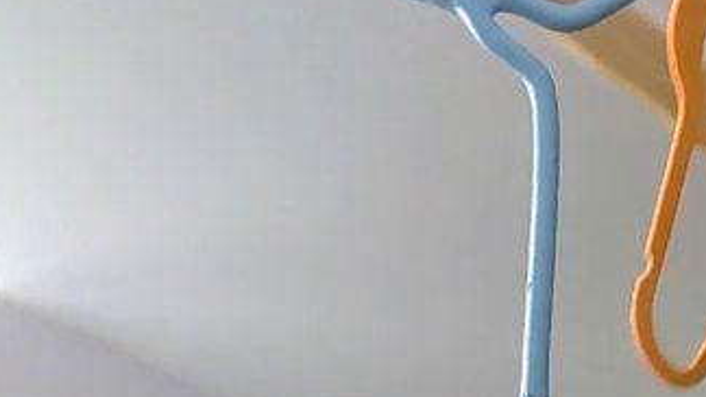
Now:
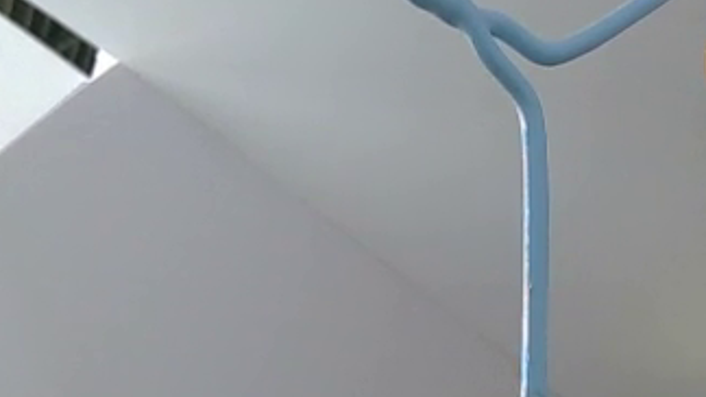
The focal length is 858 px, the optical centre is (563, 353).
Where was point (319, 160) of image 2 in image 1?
[226, 357]
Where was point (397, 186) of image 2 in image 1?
[316, 372]
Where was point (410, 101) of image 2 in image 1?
[311, 291]
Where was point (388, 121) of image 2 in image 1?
[292, 312]
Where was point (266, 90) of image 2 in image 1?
[154, 299]
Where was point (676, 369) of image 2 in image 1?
out of view
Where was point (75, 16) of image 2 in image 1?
out of view
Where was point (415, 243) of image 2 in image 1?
out of view
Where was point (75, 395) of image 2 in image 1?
out of view
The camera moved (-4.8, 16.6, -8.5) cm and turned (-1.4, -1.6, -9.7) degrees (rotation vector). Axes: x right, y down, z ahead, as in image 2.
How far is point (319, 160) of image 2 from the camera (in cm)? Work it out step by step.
Same point in image 1: (226, 357)
Lens distortion: small
With the camera's turn undone = (226, 357) rotated by (1.4, 1.6, 9.7) degrees = (259, 282)
Shift in y = 282 - 160 = 122 px
Pixels from centre = 282 - 353 = -71 px
Depth = (focal length * move down - pixels from centre * move ahead) / shift = (858 * 16.6 - (-71) * (-8.5)) / 122 = (14242.8 - 603.5) / 122 = 13639.3 / 122 = 111.8 cm
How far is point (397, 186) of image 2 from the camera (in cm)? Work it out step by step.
Same point in image 1: (316, 372)
Lens distortion: small
With the camera's turn undone = (316, 372) rotated by (1.4, 1.6, 9.7) degrees = (344, 311)
Shift in y = 311 - 186 = 125 px
Pixels from centre = 311 - 353 = -42 px
Depth = (focal length * move down - pixels from centre * move ahead) / shift = (858 * 16.6 - (-42) * (-8.5)) / 125 = (14242.8 - 357) / 125 = 13885.8 / 125 = 111.1 cm
